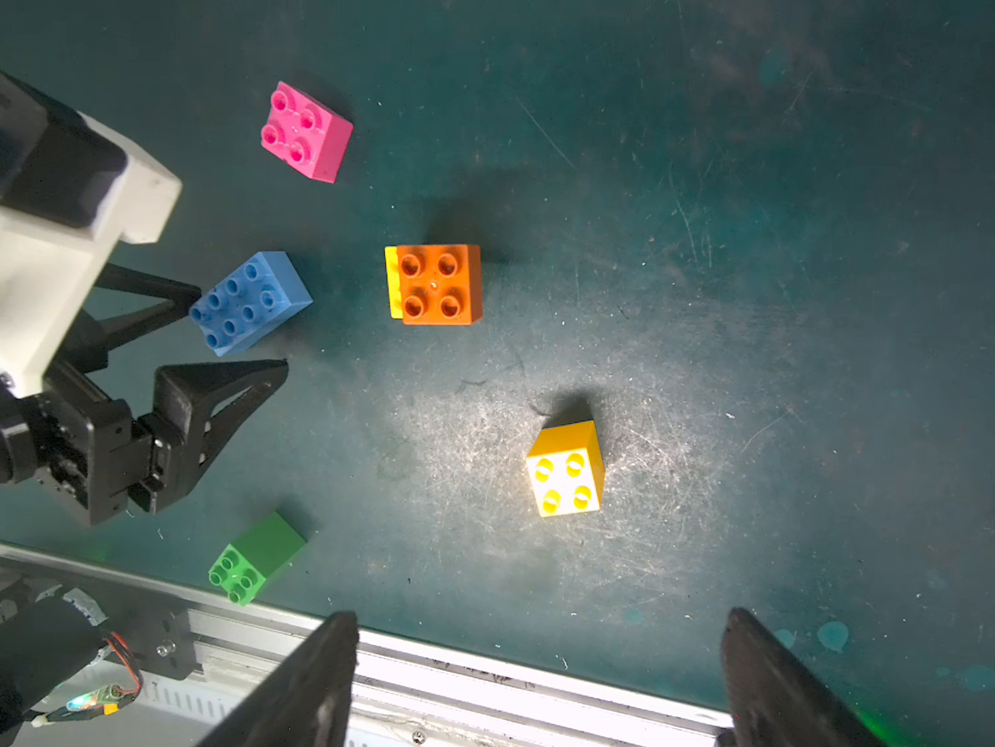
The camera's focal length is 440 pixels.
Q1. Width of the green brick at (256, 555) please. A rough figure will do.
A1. around 3 cm

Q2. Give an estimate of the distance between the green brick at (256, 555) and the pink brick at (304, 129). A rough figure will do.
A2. around 24 cm

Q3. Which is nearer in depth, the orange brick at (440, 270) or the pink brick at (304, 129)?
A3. the orange brick

